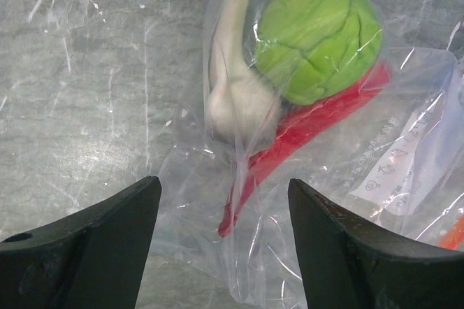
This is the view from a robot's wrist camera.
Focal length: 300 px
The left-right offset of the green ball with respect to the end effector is 47 mm right.
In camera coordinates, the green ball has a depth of 147 mm.
